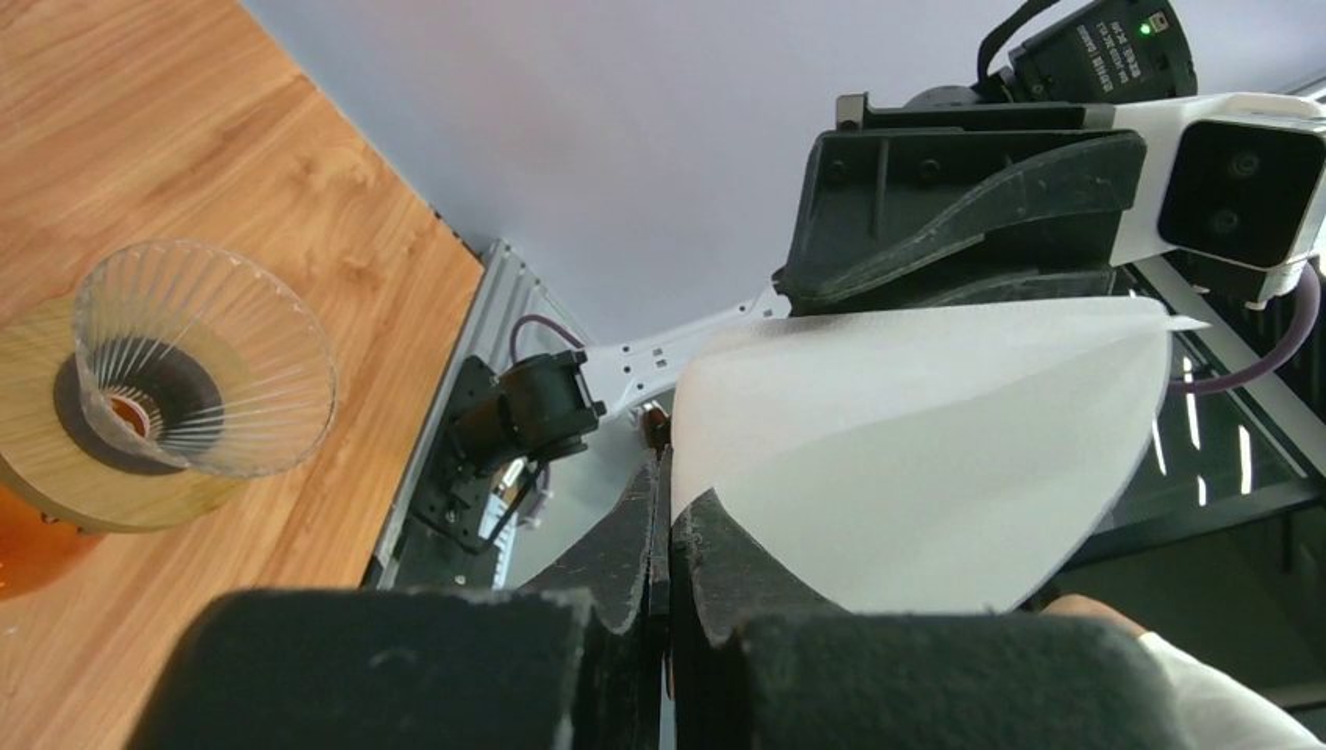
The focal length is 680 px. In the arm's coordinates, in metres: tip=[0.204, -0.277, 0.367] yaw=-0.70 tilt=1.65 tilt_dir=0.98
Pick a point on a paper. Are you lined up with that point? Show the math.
Paper: pixel (913, 441)
Going straight down, the gripper lands: left of the picture
Error right in the picture ≈ 0.026 m
Error up in the picture ≈ 0.001 m
Picture right, in the arm's axes = (cos(yaw), sin(yaw)) = (cos(-0.70), sin(-0.70)) = (0.765, -0.644)
Picture up, in the arm's axes = (-sin(yaw), cos(yaw)) = (0.644, 0.765)
Move = error right × picture right + error up × picture up = 0.026 × (0.765, -0.644) + 0.001 × (0.644, 0.765) = (0.021, -0.016) m
New position = tip + move = (0.204, -0.277) + (0.021, -0.016) = (0.225, -0.293) m
Length of the move = √(0.021² + (-0.016)²) = 0.026 m
Lined up (within 0.02 m)? 0.026 ≥ 0.02, so no
